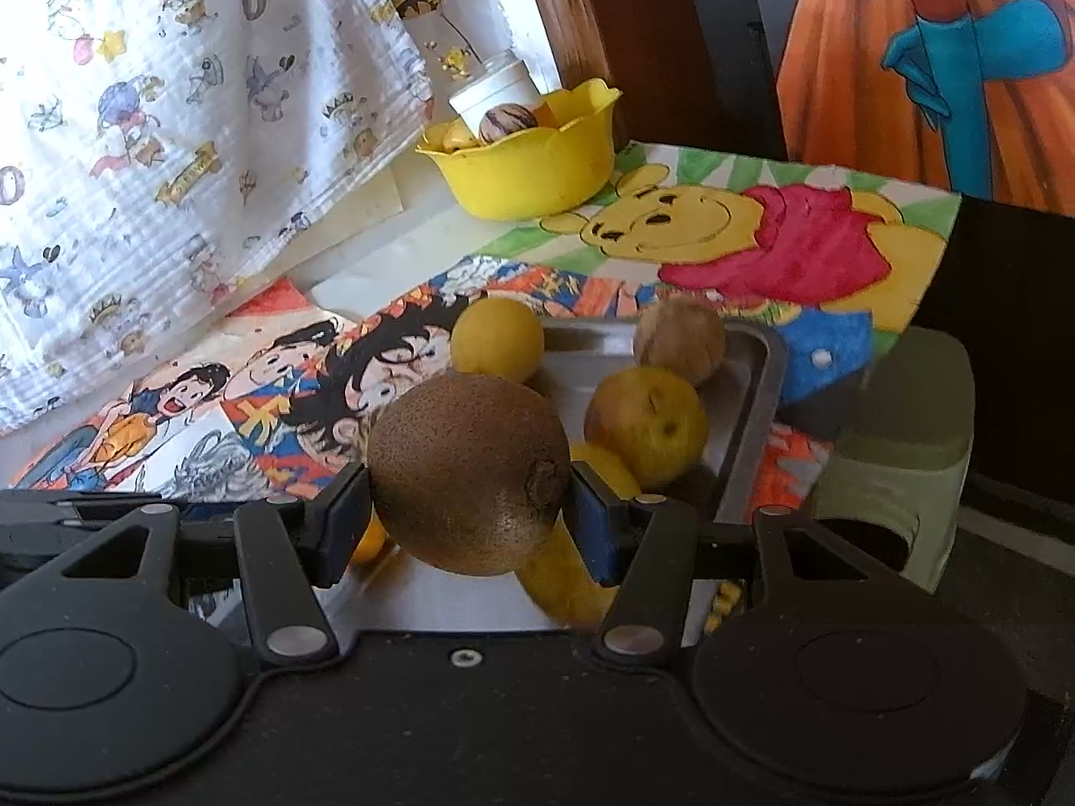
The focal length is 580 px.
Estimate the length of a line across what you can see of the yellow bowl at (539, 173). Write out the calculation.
Actual span: about 16.4 cm
Edge pixels: (448, 184), (612, 135)
Span in pixels = sqrt((612 - 448)^2 + (184 - 135)^2) = 171 px
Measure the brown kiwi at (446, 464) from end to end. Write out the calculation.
Actual span: about 4.6 cm
Edge pixels: (370, 439), (560, 503)
Span in pixels = sqrt((560 - 370)^2 + (503 - 439)^2) = 200 px
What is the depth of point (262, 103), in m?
0.510
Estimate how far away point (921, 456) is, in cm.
45.5
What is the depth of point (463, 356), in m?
0.333
